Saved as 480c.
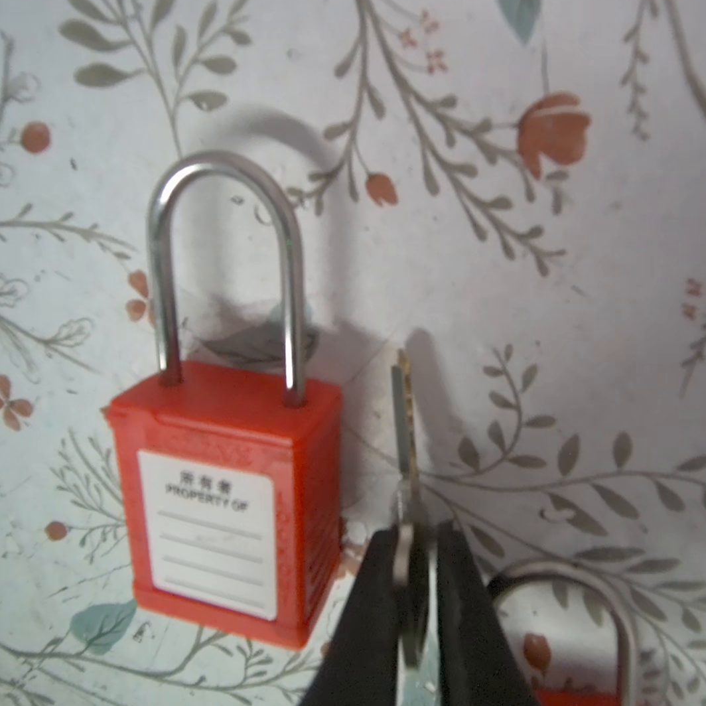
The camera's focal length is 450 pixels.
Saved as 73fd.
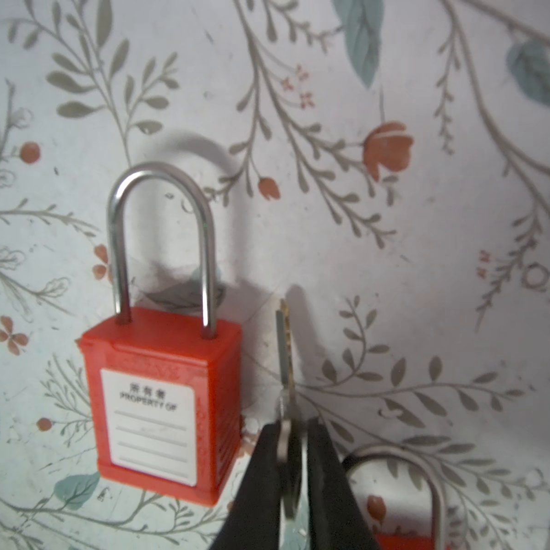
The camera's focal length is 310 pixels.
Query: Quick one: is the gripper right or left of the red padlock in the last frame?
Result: right
